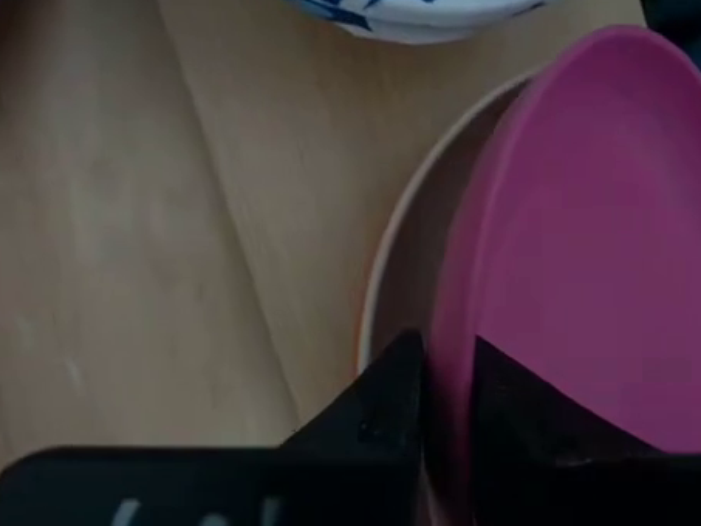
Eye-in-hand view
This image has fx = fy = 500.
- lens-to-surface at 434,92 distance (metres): 0.196
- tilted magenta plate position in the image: 619,251
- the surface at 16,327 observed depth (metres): 0.190
